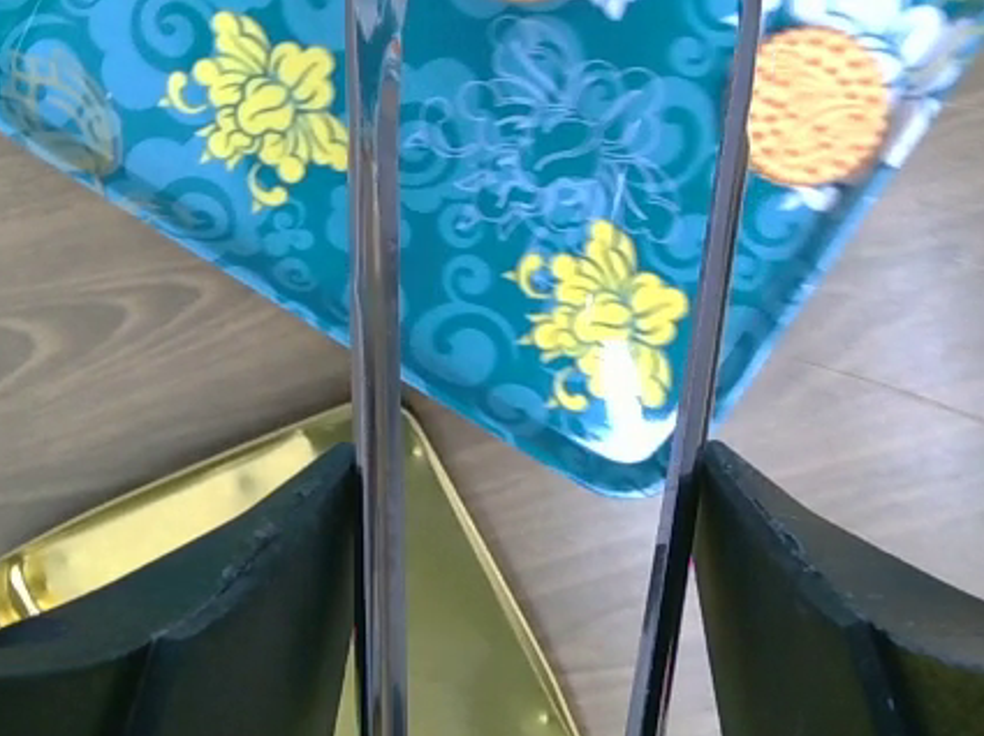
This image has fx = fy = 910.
**Of the two sideways gaps around the round orange biscuit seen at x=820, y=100, is the gap to the left border the larger one?**
yes

**Suppose a toy car drives from the round orange biscuit straight to the photo's left side. Does it have to cross the middle of the photo?**
yes

